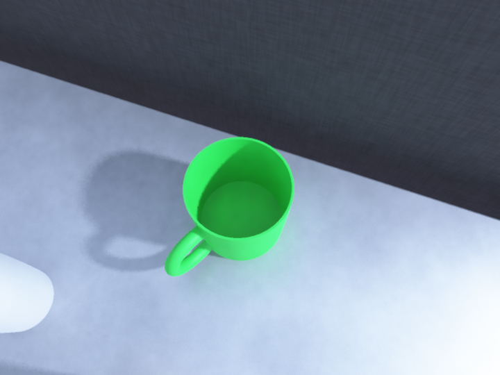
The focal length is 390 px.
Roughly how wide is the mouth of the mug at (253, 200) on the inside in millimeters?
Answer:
71 millimeters
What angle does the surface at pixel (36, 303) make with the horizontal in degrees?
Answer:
88 degrees
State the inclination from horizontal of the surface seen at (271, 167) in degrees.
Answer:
89 degrees
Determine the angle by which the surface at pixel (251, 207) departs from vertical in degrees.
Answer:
90 degrees
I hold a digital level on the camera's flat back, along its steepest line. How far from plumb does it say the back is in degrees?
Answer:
68 degrees
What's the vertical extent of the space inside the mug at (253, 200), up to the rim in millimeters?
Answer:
72 millimeters
